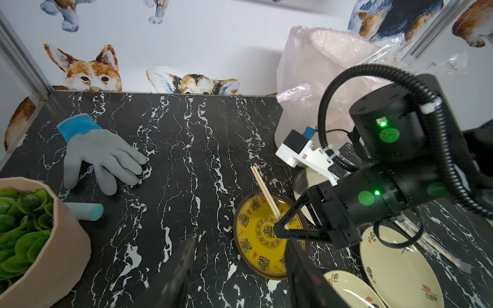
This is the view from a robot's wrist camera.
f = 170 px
- Gripper's leading side when heading for the grey glove, camera view: left or right? Answer in JSON.
- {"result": "left"}
- Scanning the camera image from right to left, does the grey glove show up later than the gripper? Answer in JSON.
- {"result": "yes"}
- Would the planter need a longer hook than the grey glove to pull it in to the camera? Answer in JSON.
- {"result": "no"}
- For the longest reach from an image edge to the planter, should the arm enter from the left or right edge? Answer in JSON.
- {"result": "right"}
